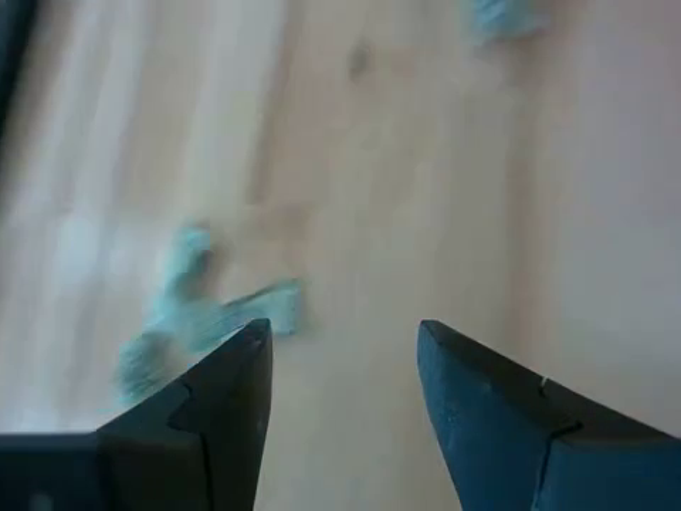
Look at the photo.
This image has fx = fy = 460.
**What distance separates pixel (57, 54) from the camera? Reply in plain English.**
Roughly 31.0 cm from the viewpoint.

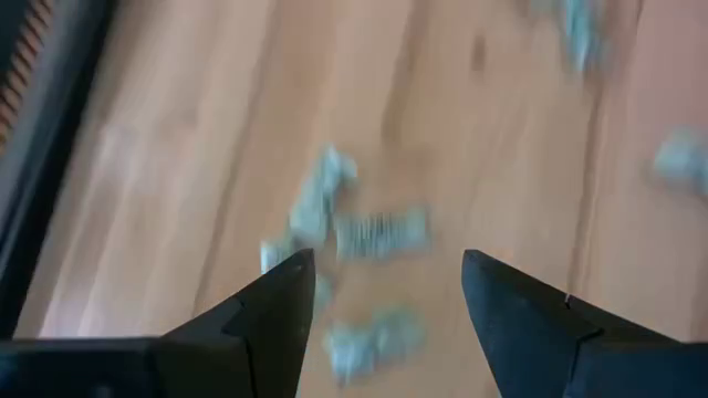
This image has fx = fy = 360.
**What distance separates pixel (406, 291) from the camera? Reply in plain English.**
Roughly 20.3 cm from the viewpoint.

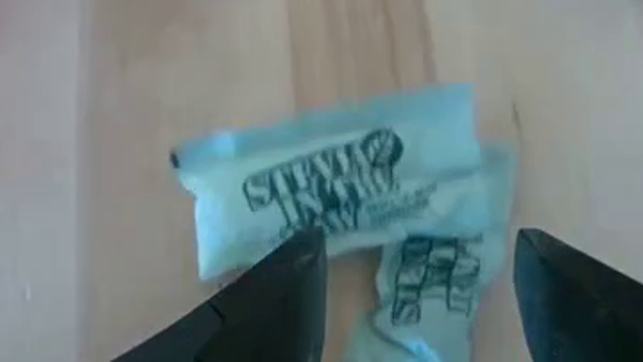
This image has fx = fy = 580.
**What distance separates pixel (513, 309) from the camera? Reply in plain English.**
Roughly 13.0 cm from the viewpoint.

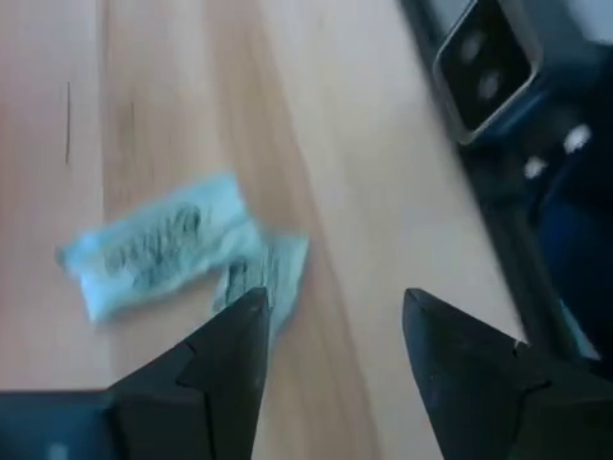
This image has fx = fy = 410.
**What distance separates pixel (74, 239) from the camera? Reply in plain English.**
Roughly 14.2 cm from the viewpoint.

